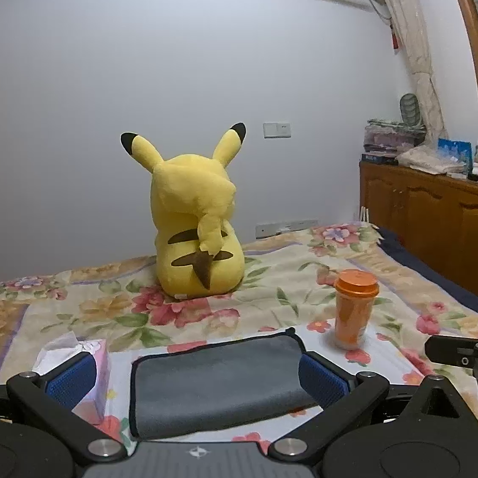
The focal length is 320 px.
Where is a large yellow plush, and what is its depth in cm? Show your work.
Position in the image: (200, 257)
Edge pixels: (184, 154), (197, 296)
Apparent size = √((197 - 184)² + (296 - 154)²) = 143 px
Real size ≈ 35.9 cm
Distance from the camera = focal length · real size / apparent size = 320 · 35.9 / 143 = 80.3 cm
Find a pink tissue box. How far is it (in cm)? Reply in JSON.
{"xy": [92, 407], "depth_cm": 40.2}
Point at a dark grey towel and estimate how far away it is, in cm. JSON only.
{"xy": [214, 387], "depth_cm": 46.2}
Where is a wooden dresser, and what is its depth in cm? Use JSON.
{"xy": [437, 207], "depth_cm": 119.4}
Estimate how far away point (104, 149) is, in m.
1.530
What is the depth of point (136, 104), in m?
1.461
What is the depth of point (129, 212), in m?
1.687
